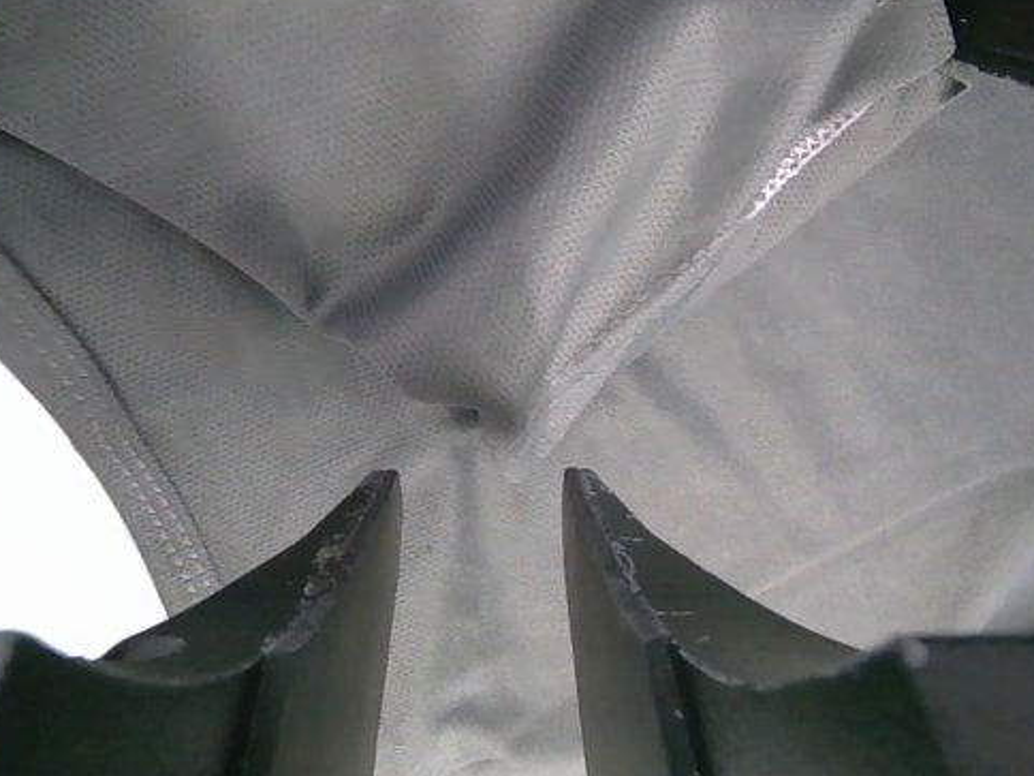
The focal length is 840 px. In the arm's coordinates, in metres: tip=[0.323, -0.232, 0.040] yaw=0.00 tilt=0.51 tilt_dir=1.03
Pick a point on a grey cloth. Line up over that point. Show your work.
Grey cloth: pixel (477, 182)
Spot straight below the gripper: (439, 413)
Offset right in the image ≈ 0.007 m
Offset up in the image ≈ 0.048 m
Image right, in the arm's axes = (cos(yaw), sin(yaw)) = (cos(0.00), sin(0.00)) = (1.000, 0.000)
Image up, in the arm's axes = (-sin(yaw), cos(yaw)) = (0.000, 1.000)
Move = offset right * image right + offset up * image up = 0.007 * (1.000, 0.000) + 0.048 * (0.000, 1.000) = (0.007, 0.048) m
New position = tip + move = (0.323, -0.232) + (0.007, 0.048) = (0.330, -0.184) m
Length of the move = sqrt(0.007^2 + 0.048^2) = 0.049 m
Lined up already (within 0.02 m)? 0.049 >= 0.02, so no
